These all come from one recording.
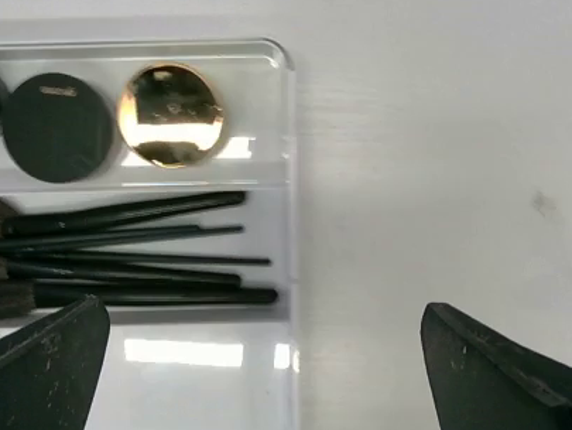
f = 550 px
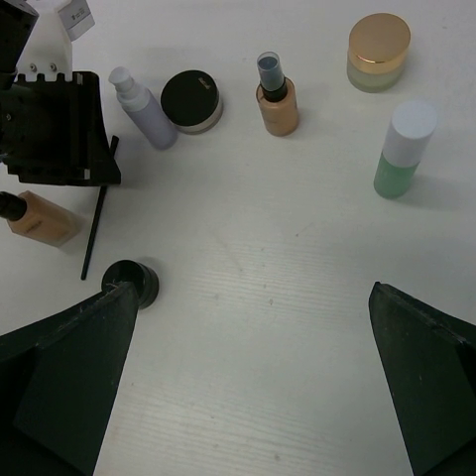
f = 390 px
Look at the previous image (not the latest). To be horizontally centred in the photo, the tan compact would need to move right.
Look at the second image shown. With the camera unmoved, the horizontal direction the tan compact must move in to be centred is left.
